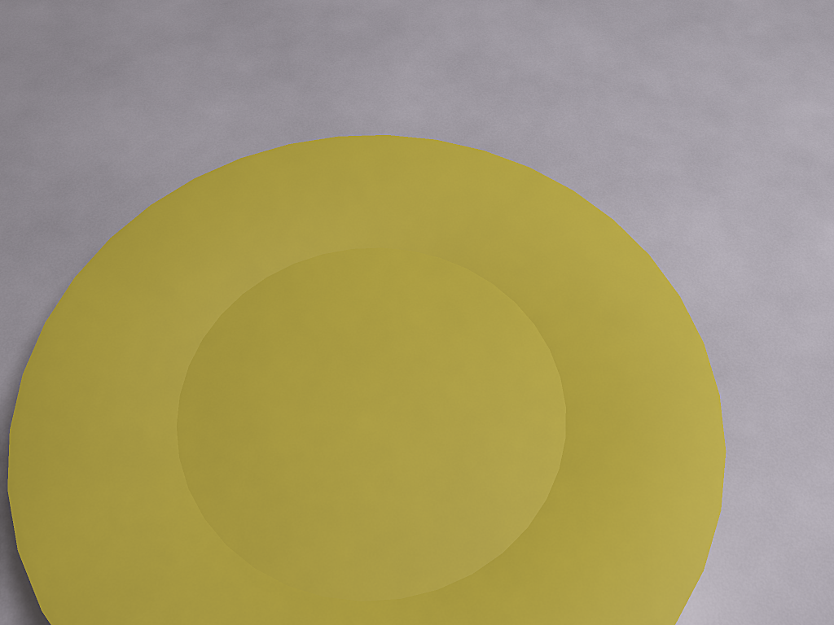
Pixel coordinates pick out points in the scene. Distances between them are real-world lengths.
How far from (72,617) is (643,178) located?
278 mm

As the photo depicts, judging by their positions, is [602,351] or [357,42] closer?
[602,351]

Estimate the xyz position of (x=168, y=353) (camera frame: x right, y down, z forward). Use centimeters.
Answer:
(-9.1, 1.5, 29.0)

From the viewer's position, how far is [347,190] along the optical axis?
329 mm

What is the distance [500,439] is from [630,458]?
1.75 inches

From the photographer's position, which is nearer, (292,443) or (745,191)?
(292,443)

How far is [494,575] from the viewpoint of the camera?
25.1 centimetres

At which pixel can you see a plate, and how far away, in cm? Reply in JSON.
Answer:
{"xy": [367, 405], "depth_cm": 28.4}

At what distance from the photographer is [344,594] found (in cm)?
24.8

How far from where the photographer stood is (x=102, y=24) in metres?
0.40

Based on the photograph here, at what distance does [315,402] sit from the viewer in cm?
28.4

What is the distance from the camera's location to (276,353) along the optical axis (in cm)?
29.5

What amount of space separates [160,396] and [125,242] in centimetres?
6.6

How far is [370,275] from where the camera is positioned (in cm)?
31.5

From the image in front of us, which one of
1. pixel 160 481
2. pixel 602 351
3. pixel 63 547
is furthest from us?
pixel 602 351

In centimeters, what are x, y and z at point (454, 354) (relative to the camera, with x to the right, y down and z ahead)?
(1.4, 1.6, 29.6)

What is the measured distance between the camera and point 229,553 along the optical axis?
25.4 cm

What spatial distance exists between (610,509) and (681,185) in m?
0.16
